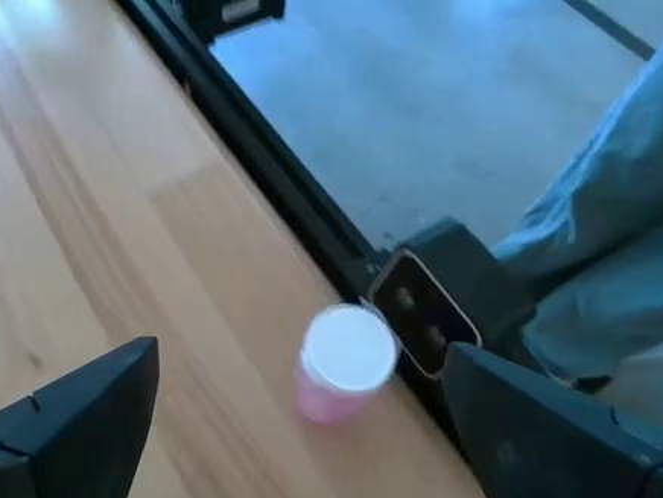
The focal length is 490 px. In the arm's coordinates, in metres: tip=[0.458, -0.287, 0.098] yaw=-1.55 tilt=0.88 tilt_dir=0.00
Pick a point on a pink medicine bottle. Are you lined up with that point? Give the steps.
Pink medicine bottle: pixel (345, 363)
Going straight down, the gripper lands at: (279, 452)
Offset right in the image ≈ 0.016 m
Offset up in the image ≈ 0.013 m
Image right, in the arm's axes = (cos(yaw), sin(yaw)) = (cos(-1.55), sin(-1.55)) = (0.021, -1.000)
Image up, in the arm's axes = (-sin(yaw), cos(yaw)) = (1.000, 0.021)
Move = offset right * image right + offset up * image up = 0.016 * (0.021, -1.000) + 0.013 * (1.000, 0.021) = (0.013, -0.016) m
Target = tip + move = (0.458, -0.287) + (0.013, -0.016) = (0.471, -0.303) m
Length of the move = sqrt(0.013^2 + (-0.016)^2) = 0.021 m
Lined up (within 0.02 m)? 0.021 >= 0.02, so no
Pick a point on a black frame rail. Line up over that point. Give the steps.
Black frame rail: pixel (285, 183)
Going straight down, the gripper lands at: (279, 452)
Offset right in the image ≈ 0.006 m
Offset up in the image ≈ 0.132 m
Image right, in the arm's axes = (cos(yaw), sin(yaw)) = (cos(-1.55), sin(-1.55)) = (0.021, -1.000)
Image up, in the arm's axes = (-sin(yaw), cos(yaw)) = (1.000, 0.021)
Move = offset right * image right + offset up * image up = 0.006 * (0.021, -1.000) + 0.132 * (1.000, 0.021) = (0.132, -0.003) m
Target = tip + move = (0.458, -0.287) + (0.132, -0.003) = (0.590, -0.290) m
Length of the move = sqrt(0.132^2 + (-0.003)^2) = 0.132 m
Lined up already (within 0.02 m)? 0.132 >= 0.02, so no
